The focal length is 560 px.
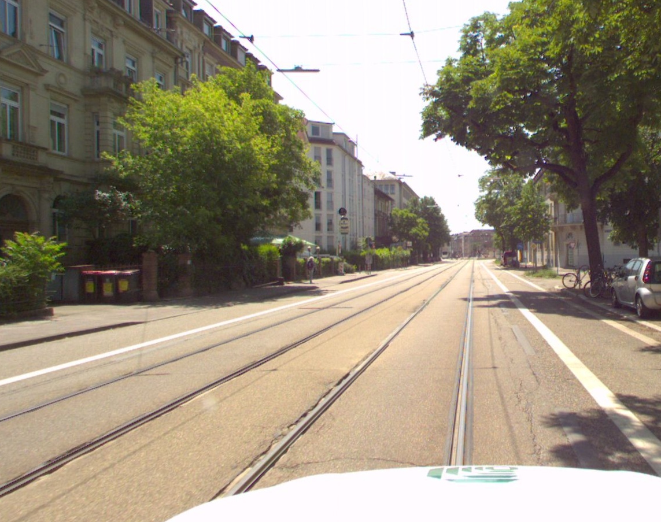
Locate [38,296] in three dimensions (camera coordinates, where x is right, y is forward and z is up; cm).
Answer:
(-725, 1694, -91)

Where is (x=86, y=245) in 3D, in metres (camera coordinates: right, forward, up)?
(-9.88, 27.23, 0.68)

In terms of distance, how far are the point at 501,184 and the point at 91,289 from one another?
52130 mm

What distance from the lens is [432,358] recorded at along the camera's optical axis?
7.92 metres

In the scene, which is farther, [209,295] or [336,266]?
[336,266]

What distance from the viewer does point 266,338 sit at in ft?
35.3

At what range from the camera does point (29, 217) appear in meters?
25.3

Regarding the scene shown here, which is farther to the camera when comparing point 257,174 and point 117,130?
point 117,130

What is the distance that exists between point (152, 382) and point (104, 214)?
2018cm

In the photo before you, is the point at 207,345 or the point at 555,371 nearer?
the point at 555,371

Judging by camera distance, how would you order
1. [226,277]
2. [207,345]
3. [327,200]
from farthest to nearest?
[327,200]
[226,277]
[207,345]

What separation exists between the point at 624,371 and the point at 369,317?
305 inches

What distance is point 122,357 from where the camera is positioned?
31.4ft

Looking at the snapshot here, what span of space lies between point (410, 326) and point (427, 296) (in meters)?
8.10

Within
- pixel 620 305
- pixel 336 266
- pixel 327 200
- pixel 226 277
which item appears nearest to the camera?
pixel 620 305

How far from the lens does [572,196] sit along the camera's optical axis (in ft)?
76.6

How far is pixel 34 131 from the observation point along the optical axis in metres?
25.5

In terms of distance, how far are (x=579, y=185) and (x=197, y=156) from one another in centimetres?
1547

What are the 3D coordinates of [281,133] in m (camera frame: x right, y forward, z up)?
(-1.98, 27.69, 5.94)

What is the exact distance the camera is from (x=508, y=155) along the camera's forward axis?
73.0 feet

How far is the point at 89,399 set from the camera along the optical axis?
6746 millimetres

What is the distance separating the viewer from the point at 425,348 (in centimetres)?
880

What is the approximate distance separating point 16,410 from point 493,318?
9.04 meters
